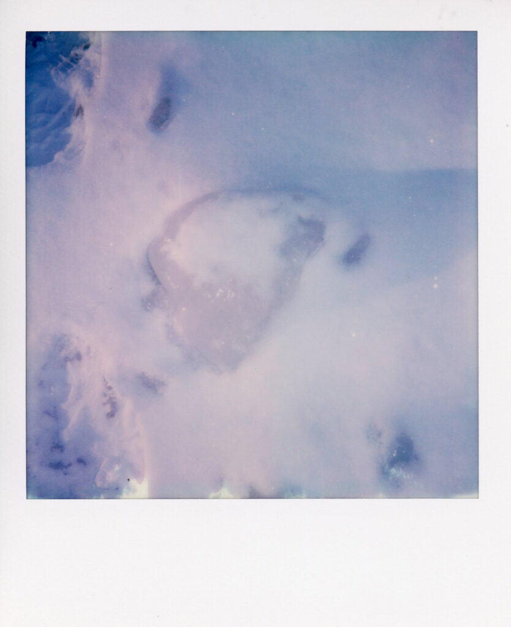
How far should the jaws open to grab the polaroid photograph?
roughly 7.9 centimeters

